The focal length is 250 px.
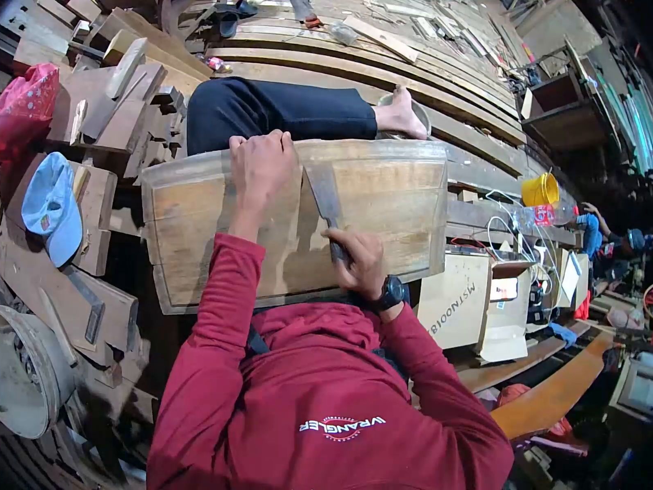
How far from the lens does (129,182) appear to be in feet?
1.516

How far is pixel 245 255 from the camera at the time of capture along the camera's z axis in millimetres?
342

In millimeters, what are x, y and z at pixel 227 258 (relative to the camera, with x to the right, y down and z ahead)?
(-140, 19, 335)

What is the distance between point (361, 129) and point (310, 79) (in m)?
0.759

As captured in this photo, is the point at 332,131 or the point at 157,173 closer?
the point at 157,173

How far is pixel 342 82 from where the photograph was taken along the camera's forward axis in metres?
1.041

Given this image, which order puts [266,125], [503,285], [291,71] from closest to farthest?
[266,125] < [503,285] < [291,71]

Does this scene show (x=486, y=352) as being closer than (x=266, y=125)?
No

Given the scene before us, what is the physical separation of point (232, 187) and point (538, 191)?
211.8 centimetres

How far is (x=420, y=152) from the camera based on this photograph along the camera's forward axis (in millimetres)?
447

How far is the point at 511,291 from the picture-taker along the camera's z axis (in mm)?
721

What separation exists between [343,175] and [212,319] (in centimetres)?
31.0

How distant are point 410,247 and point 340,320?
0.621 feet

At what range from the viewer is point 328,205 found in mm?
382

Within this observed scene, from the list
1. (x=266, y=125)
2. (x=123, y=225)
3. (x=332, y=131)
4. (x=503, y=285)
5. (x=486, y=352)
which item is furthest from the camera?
(x=503, y=285)

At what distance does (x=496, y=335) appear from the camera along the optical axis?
66.9 cm

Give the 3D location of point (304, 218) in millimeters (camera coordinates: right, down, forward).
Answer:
(-36, -44, 405)

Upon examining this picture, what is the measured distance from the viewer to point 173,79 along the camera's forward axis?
64.2 cm

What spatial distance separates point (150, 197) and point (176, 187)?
0.060 m

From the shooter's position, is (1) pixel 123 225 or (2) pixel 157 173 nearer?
(2) pixel 157 173

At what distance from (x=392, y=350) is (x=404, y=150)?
1.235ft

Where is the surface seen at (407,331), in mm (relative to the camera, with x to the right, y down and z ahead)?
(146, 155, 416)

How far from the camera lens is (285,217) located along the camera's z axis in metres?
0.400
